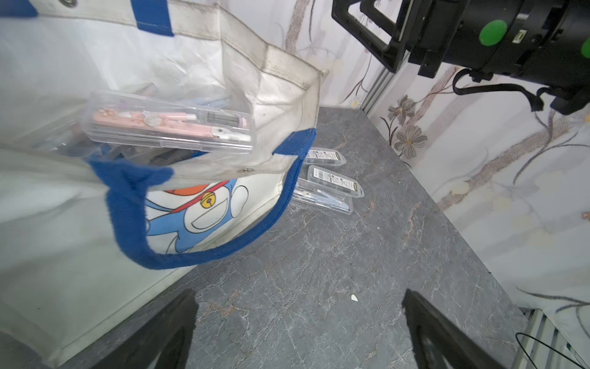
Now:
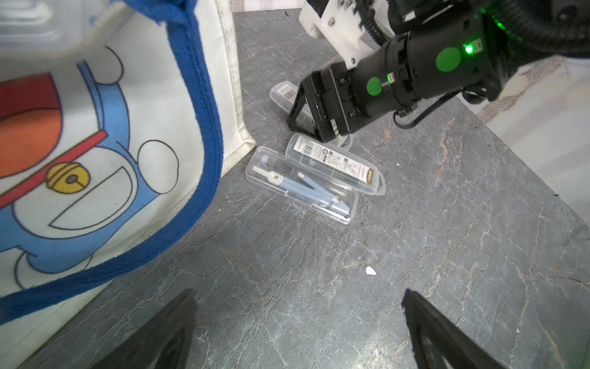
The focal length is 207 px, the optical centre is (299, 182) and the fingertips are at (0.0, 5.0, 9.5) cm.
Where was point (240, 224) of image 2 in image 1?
[272, 247]
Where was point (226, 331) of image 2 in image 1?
[259, 316]
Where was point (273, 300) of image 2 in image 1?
[289, 303]
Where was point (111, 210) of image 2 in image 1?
[213, 221]
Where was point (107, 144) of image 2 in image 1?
[227, 185]
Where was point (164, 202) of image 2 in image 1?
[231, 223]
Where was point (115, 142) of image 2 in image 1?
[230, 184]
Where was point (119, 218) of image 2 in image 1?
[213, 227]
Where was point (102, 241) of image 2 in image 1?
[201, 239]
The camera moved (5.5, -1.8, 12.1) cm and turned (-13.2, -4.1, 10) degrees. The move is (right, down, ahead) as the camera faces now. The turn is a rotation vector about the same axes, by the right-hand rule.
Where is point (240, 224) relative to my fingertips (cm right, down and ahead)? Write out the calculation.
Match in image 1: (272, 247)
Lens distortion: small
Corrected for the turn = (272, 247) rotated by (13.2, 4.1, -10) degrees = (295, 200)
Shift in x = 295 - 240 = 55 px
Pixels from centre = 295 - 299 = -4 px
Depth = (focal length × move right - pixels from centre × move ahead) / shift = (207 × 5.5 - (-4) × 12.1) / 55 = (1138.5 - (-48.4)) / 55 = 1186.9 / 55 = 21.6 cm
Right of the camera ≈ -6.3 cm
Down from the camera ≈ 4.1 cm
Offset = (right, down, depth) - fingertips = (-6.3, 4.1, 21.6) - (0.0, 5.0, 9.5) = (-6.3, -0.9, 12.1) cm
Would closing now pinch that exact spot? no
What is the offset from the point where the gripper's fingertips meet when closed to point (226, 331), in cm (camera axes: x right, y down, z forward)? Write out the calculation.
Match in image 1: (259, 316)
Lens distortion: small
Corrected for the turn = (259, 316) rotated by (13.2, 4.1, -10) degrees = (295, 259)
Shift in y = 259 - 331 = -72 px
Pixels from centre = 259 - 182 = 77 px
Depth = (focal length × move down - pixels from centre × move ahead) / shift = (207 × (-1.8) - 77 × 12.1) / (-72) = (-372.6 - 931.7) / (-72) = -1304.3 / (-72) = 18.1 cm
Right of the camera ≈ -6.5 cm
Down from the camera ≈ 12.3 cm
Offset = (right, down, depth) - fingertips = (-6.5, 12.3, 18.1) - (0.0, 5.0, 9.5) = (-6.5, 7.3, 8.6) cm
Would closing now pinch that exact spot? no
